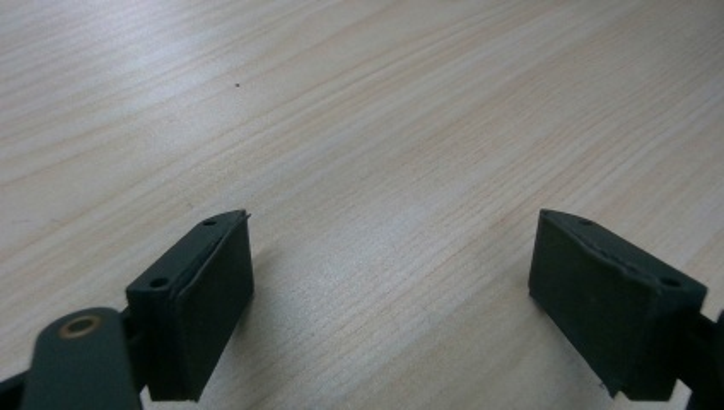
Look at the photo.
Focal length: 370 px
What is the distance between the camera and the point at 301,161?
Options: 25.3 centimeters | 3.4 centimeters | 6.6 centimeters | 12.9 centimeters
12.9 centimeters
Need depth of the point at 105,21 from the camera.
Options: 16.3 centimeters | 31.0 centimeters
16.3 centimeters
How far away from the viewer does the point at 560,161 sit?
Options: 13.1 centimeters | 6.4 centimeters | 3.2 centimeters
13.1 centimeters
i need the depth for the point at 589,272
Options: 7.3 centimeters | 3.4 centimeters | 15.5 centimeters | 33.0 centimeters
7.3 centimeters
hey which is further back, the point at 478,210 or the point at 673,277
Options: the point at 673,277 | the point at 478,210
the point at 478,210
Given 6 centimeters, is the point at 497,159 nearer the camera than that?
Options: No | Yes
No
